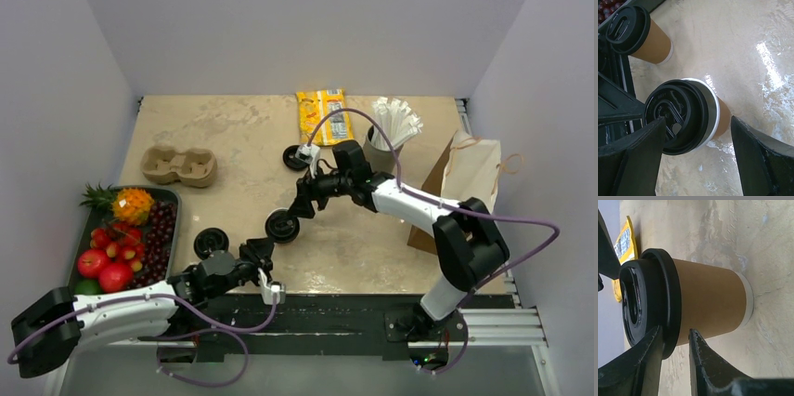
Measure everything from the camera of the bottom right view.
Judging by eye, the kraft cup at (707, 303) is 17.7 centimeters from the camera.
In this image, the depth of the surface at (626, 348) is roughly 67.5 centimeters.
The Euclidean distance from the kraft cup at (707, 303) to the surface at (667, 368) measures 26.2 centimeters.
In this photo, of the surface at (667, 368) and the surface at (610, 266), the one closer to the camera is the surface at (610, 266).
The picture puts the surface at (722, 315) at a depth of 19.0 centimeters.
